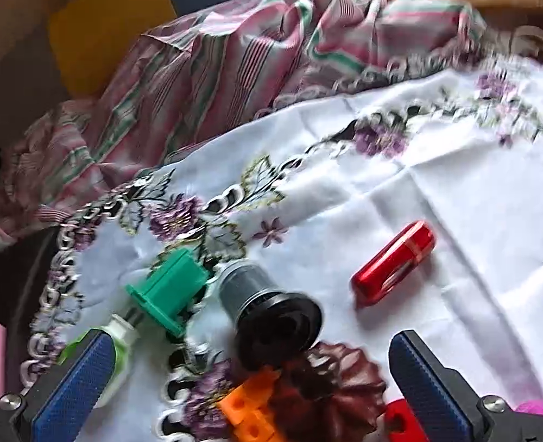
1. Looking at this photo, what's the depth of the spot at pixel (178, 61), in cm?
I'd estimate 54.2 cm.
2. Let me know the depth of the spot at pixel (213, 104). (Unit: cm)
Its depth is about 52.0 cm.
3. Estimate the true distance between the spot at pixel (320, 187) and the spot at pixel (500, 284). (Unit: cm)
Somewhere around 17.7 cm.
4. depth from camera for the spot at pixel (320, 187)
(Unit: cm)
About 30.3 cm from the camera.
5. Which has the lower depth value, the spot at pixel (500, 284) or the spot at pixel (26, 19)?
The spot at pixel (500, 284) is nearer.
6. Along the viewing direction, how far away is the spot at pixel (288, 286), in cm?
About 24.9 cm.
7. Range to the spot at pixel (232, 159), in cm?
38.2 cm or so.
